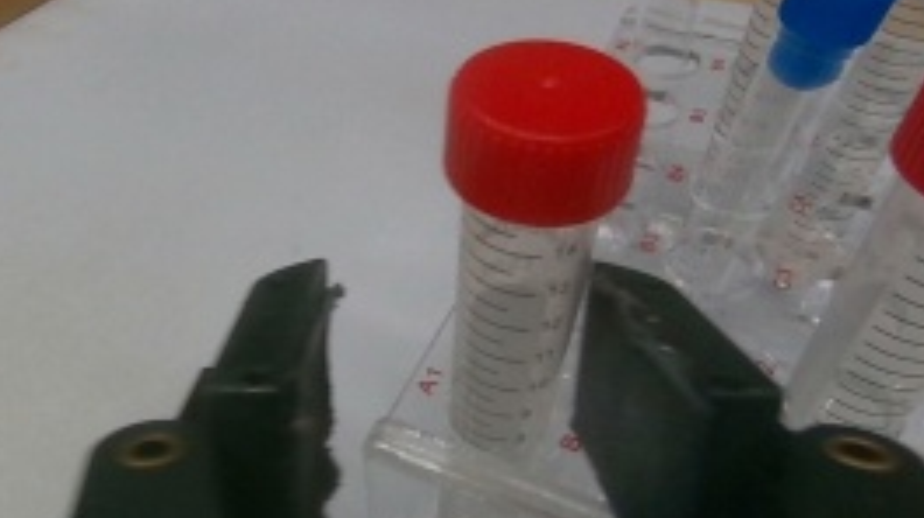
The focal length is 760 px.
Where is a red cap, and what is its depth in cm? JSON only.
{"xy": [544, 99], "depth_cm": 6.8}
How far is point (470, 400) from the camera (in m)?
0.112
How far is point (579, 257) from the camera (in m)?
0.078
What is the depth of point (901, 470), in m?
0.063
